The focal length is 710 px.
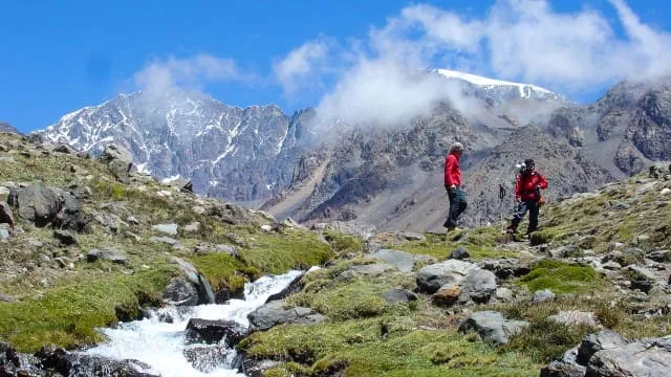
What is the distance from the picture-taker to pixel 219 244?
44.9 m

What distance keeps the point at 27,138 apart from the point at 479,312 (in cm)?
5128

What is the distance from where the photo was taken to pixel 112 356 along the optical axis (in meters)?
22.5

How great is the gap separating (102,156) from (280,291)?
3595 cm

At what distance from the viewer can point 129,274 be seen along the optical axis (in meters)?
31.5

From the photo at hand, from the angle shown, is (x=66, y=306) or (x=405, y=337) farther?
(x=66, y=306)

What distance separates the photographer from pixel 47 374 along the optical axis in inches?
802

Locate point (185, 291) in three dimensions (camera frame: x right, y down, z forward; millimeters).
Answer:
(-6689, 4591, 31656)

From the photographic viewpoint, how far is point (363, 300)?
2408 cm

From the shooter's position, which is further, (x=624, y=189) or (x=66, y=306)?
(x=624, y=189)

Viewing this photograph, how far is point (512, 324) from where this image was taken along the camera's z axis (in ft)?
60.7

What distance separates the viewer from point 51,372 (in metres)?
20.6

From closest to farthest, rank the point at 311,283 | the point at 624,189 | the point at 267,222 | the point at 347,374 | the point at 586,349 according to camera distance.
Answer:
1. the point at 586,349
2. the point at 347,374
3. the point at 311,283
4. the point at 624,189
5. the point at 267,222

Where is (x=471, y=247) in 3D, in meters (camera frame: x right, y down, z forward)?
(6.29, 2.74, 32.97)

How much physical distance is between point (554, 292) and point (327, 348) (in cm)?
763

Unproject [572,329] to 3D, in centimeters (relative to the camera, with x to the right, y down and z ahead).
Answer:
(575, 342, 1725)

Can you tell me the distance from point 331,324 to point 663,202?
22.6m

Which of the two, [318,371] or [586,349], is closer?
[586,349]

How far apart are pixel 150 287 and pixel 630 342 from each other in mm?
21452

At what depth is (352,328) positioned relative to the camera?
21719 millimetres

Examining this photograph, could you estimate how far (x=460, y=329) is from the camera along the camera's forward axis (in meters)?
19.3

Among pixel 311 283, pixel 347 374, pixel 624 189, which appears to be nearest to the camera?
pixel 347 374

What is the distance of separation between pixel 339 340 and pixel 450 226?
802 inches
